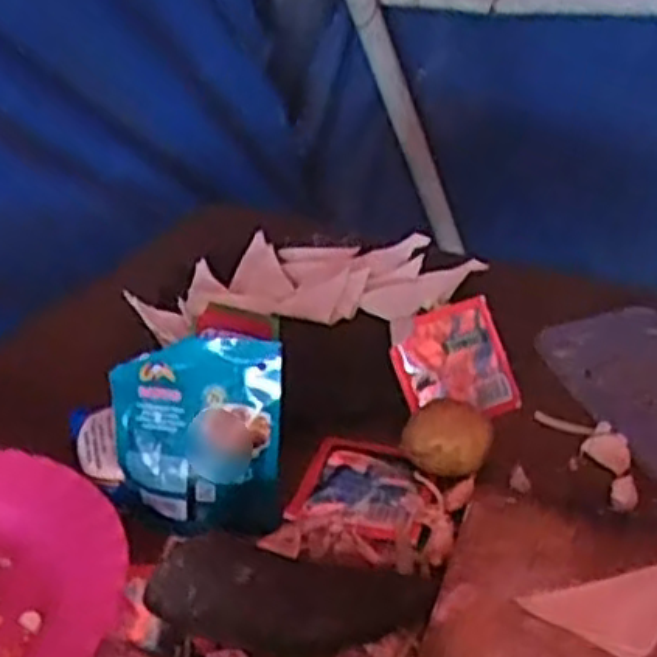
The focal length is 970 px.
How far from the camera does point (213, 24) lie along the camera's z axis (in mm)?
1192

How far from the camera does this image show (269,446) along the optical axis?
0.518 metres

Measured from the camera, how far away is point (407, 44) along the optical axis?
4.545 ft

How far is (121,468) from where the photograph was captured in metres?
0.540

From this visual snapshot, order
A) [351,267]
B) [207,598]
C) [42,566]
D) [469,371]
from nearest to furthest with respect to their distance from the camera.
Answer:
[207,598] → [42,566] → [469,371] → [351,267]

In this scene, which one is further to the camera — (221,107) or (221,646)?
(221,107)

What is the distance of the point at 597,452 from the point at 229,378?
0.780ft

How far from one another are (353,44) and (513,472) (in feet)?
2.954

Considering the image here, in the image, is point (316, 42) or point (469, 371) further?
point (316, 42)

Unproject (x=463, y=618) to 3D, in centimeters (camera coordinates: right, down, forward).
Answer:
(6.7, 14.4, 46.9)

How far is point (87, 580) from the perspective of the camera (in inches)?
19.64

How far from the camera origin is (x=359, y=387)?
69.1cm

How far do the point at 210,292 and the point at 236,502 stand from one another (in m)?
0.231

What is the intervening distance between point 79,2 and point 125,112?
141 millimetres

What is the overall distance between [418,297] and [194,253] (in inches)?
7.04

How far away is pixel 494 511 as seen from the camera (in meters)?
0.531

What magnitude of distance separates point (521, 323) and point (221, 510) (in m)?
0.312

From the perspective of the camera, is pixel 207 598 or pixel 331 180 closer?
pixel 207 598

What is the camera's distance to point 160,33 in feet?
3.876

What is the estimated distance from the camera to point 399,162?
1512 mm

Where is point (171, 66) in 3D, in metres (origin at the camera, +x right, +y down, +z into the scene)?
(-0.186, -0.312, 1.206)

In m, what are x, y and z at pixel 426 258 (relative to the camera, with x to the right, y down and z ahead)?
(0.076, -0.054, 0.758)

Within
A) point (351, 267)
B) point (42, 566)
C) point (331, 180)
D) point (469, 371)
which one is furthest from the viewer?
point (331, 180)
